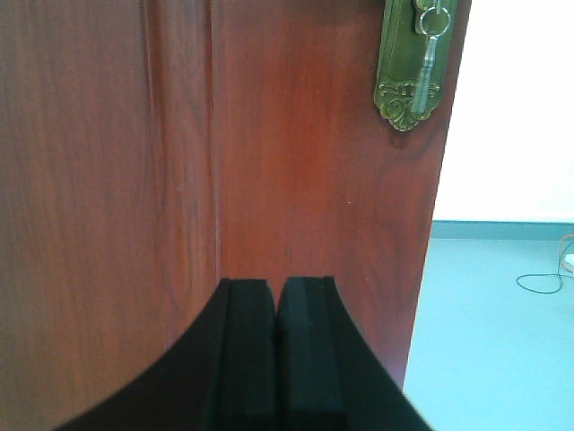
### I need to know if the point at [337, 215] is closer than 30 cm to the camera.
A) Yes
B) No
B) No

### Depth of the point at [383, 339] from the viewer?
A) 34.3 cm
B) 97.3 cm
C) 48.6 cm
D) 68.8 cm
C) 48.6 cm

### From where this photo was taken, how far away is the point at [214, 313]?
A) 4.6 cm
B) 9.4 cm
B) 9.4 cm

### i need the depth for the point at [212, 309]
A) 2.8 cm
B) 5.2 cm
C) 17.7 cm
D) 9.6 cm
D) 9.6 cm

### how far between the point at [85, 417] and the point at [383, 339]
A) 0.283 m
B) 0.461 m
B) 0.461 m

